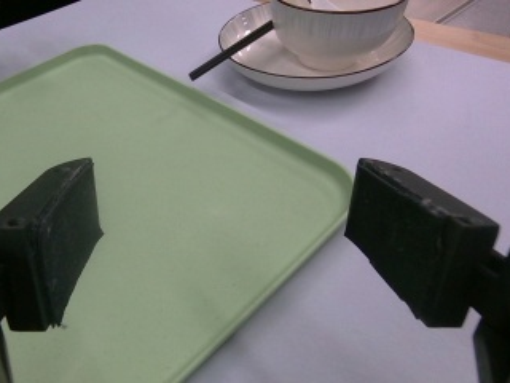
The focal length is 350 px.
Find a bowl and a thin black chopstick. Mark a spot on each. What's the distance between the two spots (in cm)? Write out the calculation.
Bowl: pixel (330, 31), depth ~ 27.6 cm
Thin black chopstick: pixel (268, 26), depth ~ 33.9 cm
Gap in the image plane ~ 5.1 cm
Depth gap = 33.9 - 27.6 = 6.3 cm
Straight-line distance = sqrt(gap in the image plane**2 + depth gap**2) = sqrt(5.1**2 + 6.3**2) = 8.1 cm
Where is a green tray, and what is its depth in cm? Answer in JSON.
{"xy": [223, 200], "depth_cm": 23.9}
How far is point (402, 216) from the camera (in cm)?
8.4
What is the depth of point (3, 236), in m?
0.07
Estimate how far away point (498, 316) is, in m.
0.07
